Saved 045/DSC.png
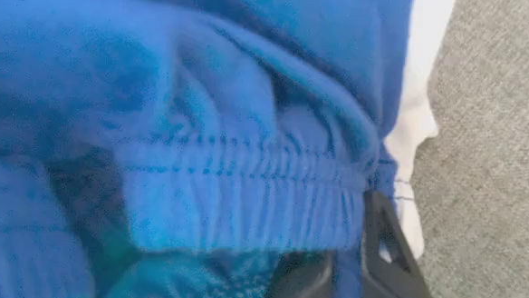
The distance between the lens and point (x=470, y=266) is 0.100 m.
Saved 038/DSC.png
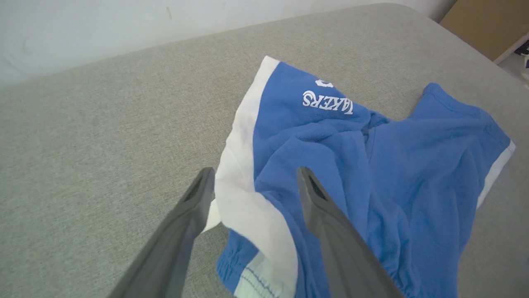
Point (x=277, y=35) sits 0.327 m from the camera.
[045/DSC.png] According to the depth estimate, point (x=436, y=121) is 0.113 m from the camera.
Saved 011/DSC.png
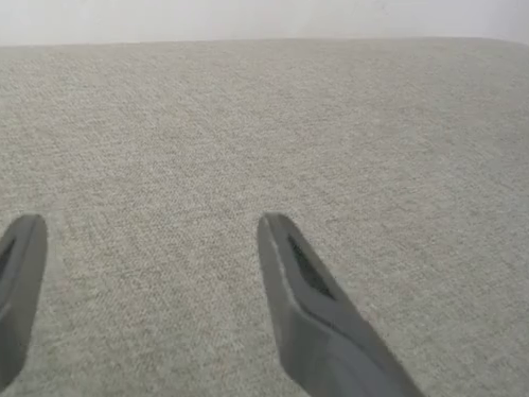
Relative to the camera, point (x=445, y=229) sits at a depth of 0.205 m.
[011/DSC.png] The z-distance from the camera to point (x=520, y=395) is 0.150 m.
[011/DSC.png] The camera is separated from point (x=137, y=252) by 0.148 m.
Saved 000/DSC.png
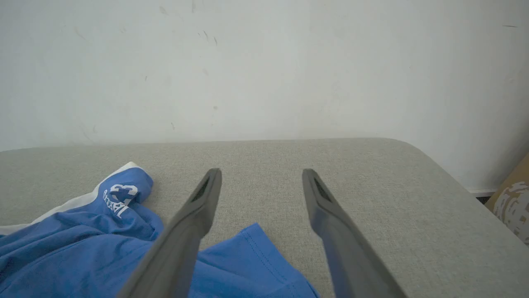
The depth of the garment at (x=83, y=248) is 0.187 m.
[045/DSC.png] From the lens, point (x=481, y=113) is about 0.112 m away.
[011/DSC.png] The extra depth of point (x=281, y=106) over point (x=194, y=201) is 0.086 m.
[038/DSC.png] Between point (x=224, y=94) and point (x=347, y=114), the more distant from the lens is point (x=224, y=94).
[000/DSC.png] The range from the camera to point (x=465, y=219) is 0.261 m.
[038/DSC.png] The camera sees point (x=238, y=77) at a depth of 0.259 m.
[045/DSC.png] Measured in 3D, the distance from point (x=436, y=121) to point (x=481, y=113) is 0.013 m.
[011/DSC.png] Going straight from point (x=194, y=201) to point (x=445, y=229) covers 0.095 m.
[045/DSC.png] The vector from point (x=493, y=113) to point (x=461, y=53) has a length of 0.019 m.
